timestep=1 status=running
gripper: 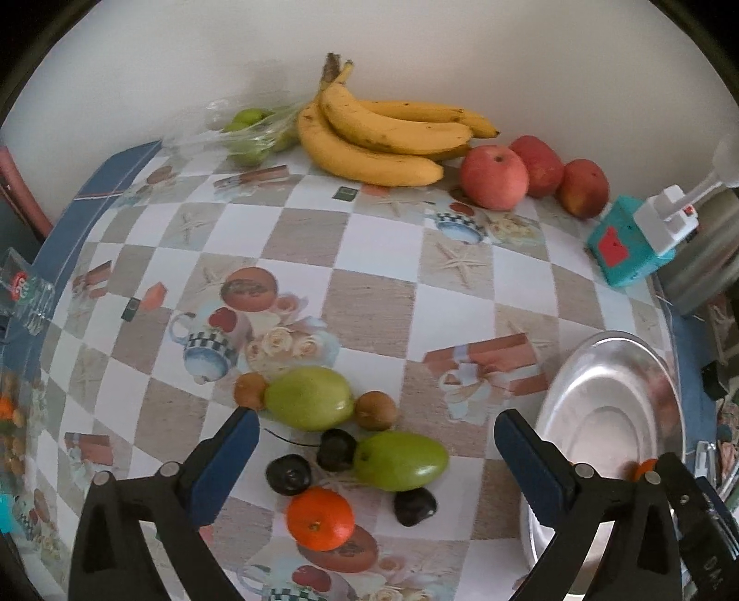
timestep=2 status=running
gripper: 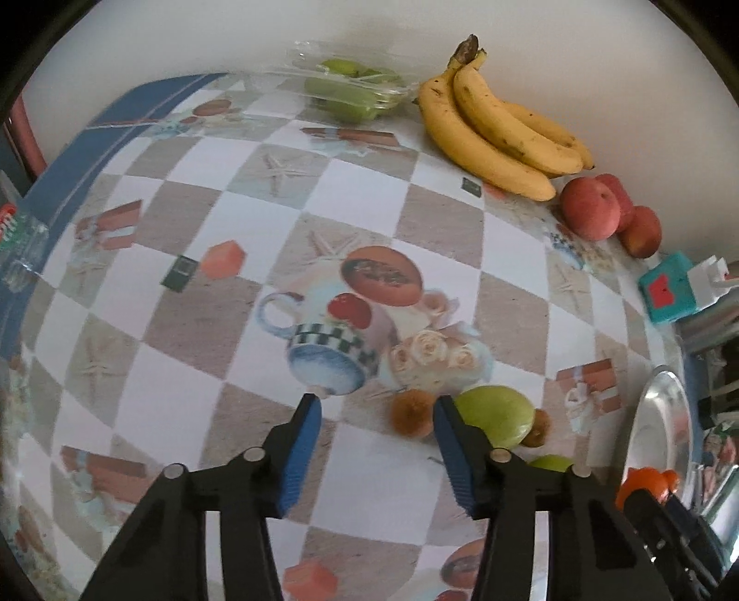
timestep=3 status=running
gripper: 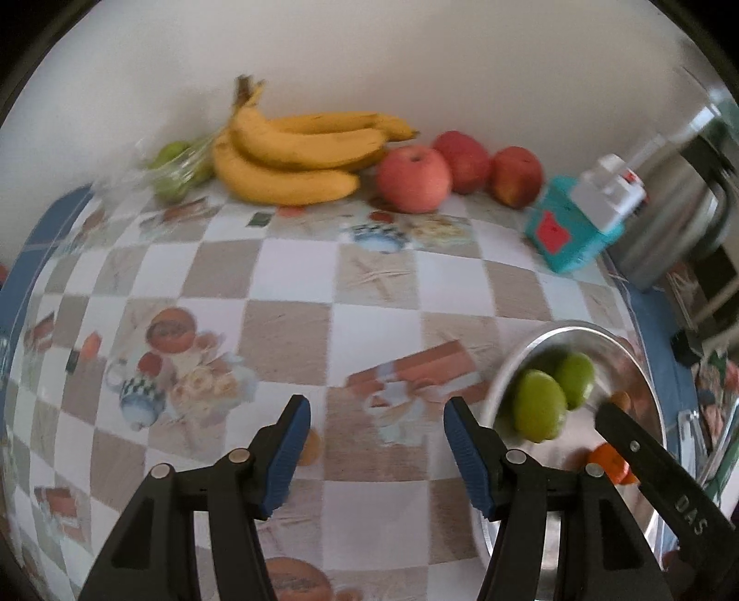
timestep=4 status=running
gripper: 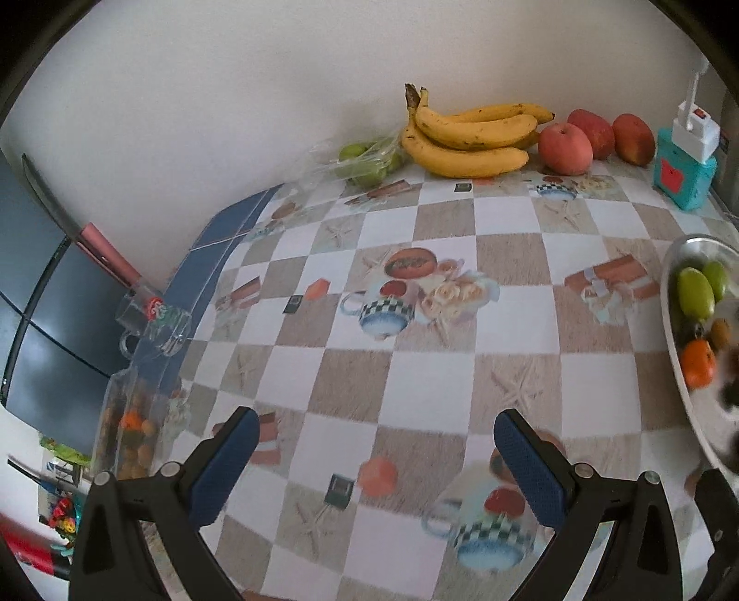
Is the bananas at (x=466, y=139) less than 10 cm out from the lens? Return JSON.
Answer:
{"value": false}
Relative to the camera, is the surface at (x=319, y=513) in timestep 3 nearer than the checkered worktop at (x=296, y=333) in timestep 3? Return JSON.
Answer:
{"value": true}
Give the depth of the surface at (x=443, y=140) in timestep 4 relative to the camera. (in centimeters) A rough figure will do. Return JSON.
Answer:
{"value_cm": 29}
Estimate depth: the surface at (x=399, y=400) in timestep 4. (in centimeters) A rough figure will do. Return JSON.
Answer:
{"value_cm": 21}
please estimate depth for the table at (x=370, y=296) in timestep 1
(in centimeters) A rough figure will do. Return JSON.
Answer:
{"value_cm": 21}
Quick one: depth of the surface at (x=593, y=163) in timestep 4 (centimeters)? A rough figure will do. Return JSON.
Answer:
{"value_cm": 25}
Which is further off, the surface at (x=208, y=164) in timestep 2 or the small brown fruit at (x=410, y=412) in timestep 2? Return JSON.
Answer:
{"value": "surface at (x=208, y=164) in timestep 2"}
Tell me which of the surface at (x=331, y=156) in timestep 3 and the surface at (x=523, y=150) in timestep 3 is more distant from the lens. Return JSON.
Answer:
{"value": "surface at (x=523, y=150) in timestep 3"}
